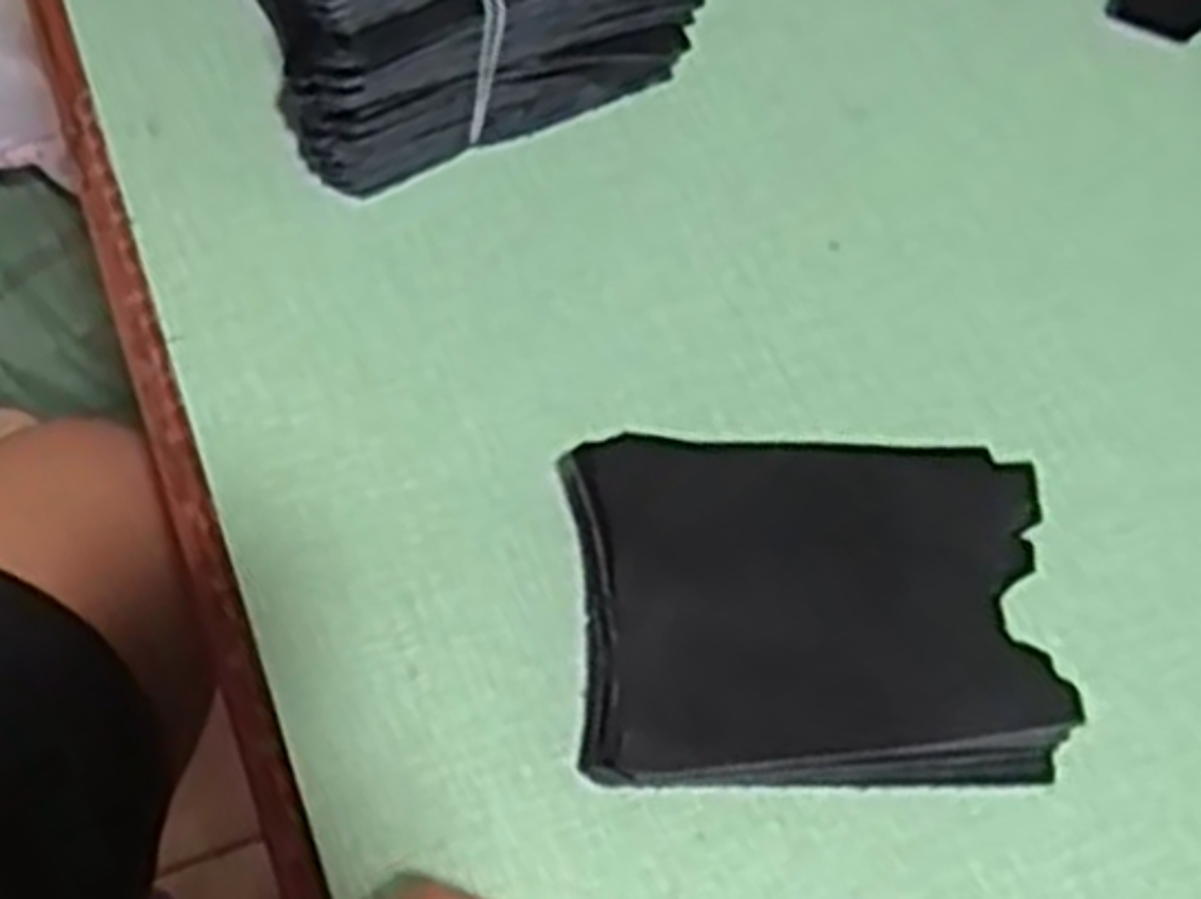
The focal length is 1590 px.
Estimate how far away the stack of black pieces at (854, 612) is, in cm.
45.0
